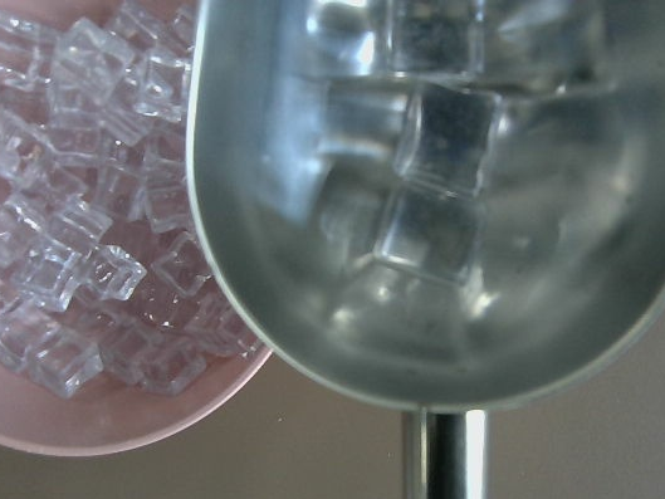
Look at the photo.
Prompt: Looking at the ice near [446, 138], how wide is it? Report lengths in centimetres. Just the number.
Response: 1.8

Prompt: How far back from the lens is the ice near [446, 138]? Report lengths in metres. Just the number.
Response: 0.117

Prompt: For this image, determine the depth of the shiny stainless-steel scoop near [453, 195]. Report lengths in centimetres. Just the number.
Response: 11.6

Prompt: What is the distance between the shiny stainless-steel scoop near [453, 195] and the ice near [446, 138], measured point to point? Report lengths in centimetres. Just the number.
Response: 1.2

